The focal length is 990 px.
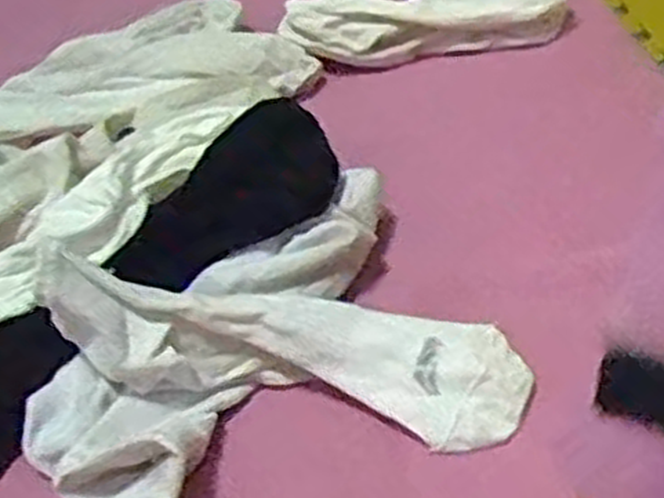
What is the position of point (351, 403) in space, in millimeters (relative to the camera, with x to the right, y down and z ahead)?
(9, 75, 484)

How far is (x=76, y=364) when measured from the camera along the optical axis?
0.497 m

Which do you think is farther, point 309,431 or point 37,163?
point 37,163

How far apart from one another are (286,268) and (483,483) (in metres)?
0.150

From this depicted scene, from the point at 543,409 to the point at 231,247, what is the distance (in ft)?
0.606

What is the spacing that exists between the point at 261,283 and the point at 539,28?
0.285 m

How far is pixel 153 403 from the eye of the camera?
18.93 inches

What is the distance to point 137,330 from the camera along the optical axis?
0.464 m

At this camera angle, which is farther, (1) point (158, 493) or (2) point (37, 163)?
(2) point (37, 163)

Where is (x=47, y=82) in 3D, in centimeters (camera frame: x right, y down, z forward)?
(-19.5, -11.5, 67.5)

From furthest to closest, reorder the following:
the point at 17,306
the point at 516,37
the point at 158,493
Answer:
the point at 516,37, the point at 17,306, the point at 158,493

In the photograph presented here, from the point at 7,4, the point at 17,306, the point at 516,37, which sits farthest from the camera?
the point at 7,4

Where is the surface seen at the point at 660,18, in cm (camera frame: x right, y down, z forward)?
(51.1, -35.9, 155.4)

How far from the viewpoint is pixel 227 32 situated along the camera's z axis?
698mm

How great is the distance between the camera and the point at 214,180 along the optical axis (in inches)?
21.49

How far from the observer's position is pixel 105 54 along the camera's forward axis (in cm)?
69.7

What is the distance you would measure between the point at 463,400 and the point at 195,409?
0.426ft

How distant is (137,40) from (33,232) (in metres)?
0.215

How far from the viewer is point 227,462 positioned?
0.478 meters

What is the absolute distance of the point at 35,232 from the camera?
21.38 inches

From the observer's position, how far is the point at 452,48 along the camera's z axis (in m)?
0.670

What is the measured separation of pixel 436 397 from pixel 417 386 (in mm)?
10

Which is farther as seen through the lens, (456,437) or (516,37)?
(516,37)
